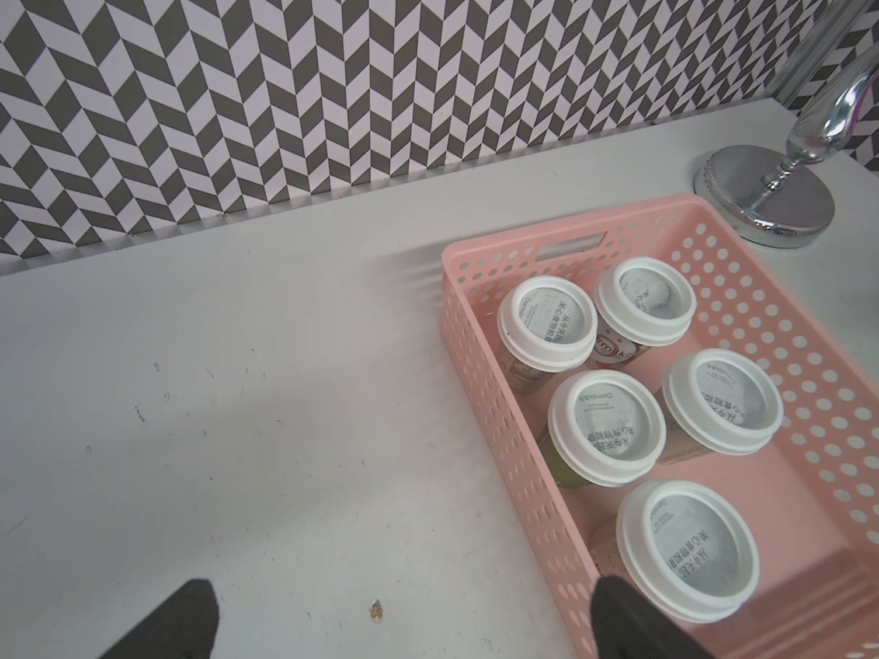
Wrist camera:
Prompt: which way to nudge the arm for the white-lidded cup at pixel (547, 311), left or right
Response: right

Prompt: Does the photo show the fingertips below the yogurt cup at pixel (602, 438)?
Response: yes

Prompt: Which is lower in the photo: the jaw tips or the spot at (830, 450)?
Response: the jaw tips

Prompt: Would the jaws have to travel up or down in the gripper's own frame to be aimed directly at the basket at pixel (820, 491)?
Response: down

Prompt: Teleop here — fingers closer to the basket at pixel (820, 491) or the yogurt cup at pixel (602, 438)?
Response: the yogurt cup

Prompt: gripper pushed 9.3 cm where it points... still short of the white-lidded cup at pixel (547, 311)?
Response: yes

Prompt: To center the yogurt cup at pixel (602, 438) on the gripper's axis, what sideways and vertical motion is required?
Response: 14.2 cm right, then 6.8 cm down

